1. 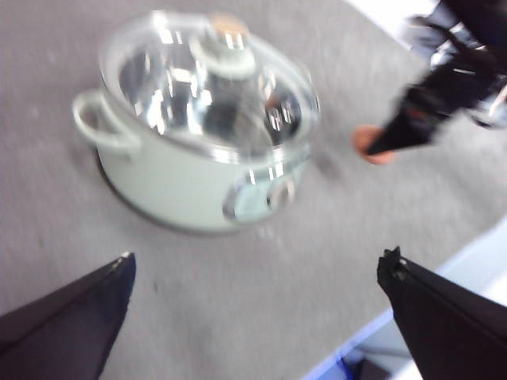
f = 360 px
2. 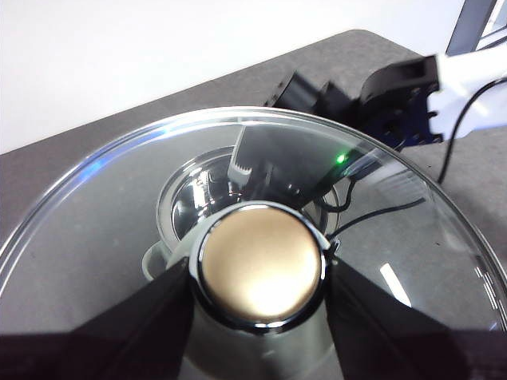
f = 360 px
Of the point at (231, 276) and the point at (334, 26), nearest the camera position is the point at (231, 276).
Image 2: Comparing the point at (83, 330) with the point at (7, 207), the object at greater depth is the point at (7, 207).
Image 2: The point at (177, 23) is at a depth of 30.0 inches.
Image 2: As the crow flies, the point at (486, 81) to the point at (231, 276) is 13.3 inches.
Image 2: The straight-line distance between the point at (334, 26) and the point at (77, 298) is 42.0 inches.
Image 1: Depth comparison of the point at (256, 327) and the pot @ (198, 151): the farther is the point at (256, 327).
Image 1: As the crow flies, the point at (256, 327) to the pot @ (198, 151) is 7.6 inches.
